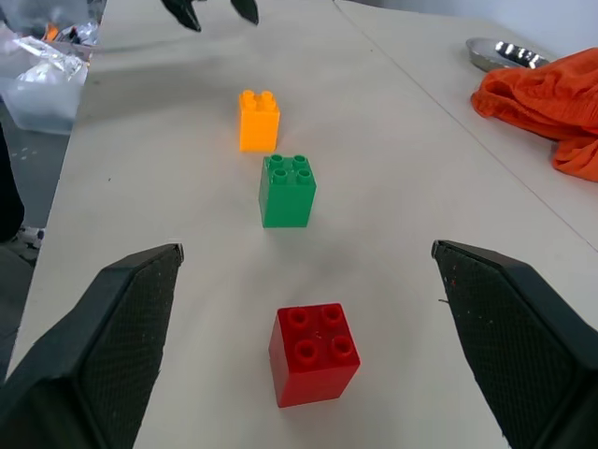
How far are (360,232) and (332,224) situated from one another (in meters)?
0.021

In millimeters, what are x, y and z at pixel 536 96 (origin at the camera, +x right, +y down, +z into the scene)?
(286, -148, 434)

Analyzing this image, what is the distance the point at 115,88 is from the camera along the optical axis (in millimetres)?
366

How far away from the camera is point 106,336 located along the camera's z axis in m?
0.061

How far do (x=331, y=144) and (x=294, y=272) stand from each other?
16.1 cm

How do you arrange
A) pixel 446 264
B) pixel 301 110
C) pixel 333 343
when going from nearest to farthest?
pixel 446 264 < pixel 333 343 < pixel 301 110

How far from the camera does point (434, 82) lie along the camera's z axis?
0.514m

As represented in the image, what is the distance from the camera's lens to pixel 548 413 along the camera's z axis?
0.202 feet

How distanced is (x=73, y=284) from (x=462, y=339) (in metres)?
0.203

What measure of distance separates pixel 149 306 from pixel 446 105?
0.477 m

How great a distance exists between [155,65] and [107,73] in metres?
0.054

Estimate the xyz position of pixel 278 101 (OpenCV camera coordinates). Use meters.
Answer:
(-0.017, -0.129, 0.396)

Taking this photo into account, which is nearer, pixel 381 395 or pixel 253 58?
pixel 381 395

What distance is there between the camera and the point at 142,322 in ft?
0.245

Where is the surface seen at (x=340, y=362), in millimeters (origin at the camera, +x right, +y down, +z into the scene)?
(19, 59, 156)

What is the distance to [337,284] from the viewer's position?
23.5 cm

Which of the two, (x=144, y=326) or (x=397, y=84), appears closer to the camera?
(x=144, y=326)

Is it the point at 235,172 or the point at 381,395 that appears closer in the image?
the point at 381,395

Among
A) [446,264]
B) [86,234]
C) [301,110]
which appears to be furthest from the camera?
[301,110]

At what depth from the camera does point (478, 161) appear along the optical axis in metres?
0.379

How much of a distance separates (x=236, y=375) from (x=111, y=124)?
0.819 feet

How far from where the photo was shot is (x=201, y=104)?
368mm

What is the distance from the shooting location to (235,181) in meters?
0.294
